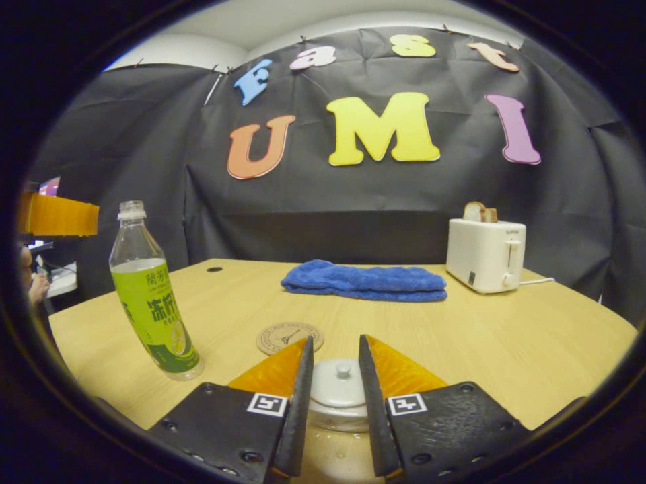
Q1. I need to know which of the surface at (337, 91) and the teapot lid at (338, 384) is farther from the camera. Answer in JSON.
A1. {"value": "surface at (337, 91)"}

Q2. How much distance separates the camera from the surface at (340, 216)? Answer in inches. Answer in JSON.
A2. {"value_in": 26.0}

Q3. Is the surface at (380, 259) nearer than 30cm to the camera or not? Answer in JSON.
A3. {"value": false}

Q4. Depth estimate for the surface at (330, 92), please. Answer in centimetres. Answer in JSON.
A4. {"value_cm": 64.9}

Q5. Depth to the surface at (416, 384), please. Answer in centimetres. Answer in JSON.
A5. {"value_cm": 7.0}

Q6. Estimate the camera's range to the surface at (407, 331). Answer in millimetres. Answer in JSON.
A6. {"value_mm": 265}

